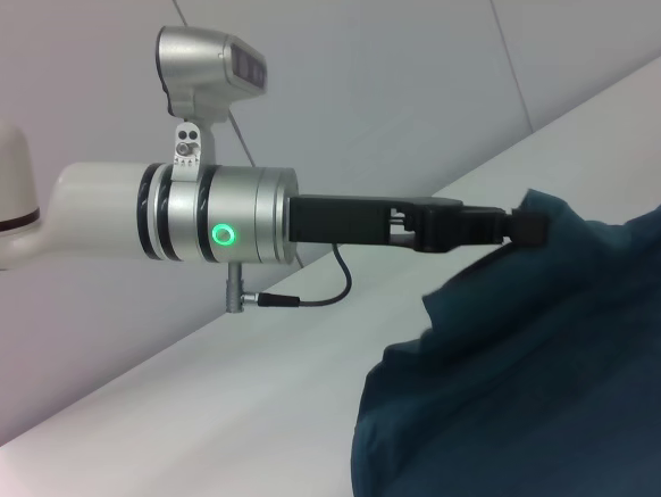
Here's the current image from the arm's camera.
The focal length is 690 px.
- how far apart the shirt located at (568, 389) and the spot at pixel (340, 309)
Answer in mm. Digits only.
= 314
- The spot at pixel (340, 309) is how far from the camera? Answer in mm. Digits only.
= 721
- Let me know the depth of the shirt located at (568, 389). Answer in mm. Digits only.
= 442
- What is the true 3D distance from the spot at pixel (658, 414) to the spot at pixel (265, 370)? Answer in mm. Digits only.
= 378
- What's the range from the camera to the spot at pixel (265, 370)? Answer in mm. Digits only.
= 674
- What is the depth value of the spot at pixel (594, 340)? Answer in mm. Digits only.
= 476
- In terms of distance to the camera, which is greater: the spot at pixel (571, 54) or the spot at pixel (658, 414)?
= spot at pixel (571, 54)
- Kindly provide the distance between the spot at pixel (571, 54) and the spot at pixel (594, 340). Answer in mm. Digits only.
= 641
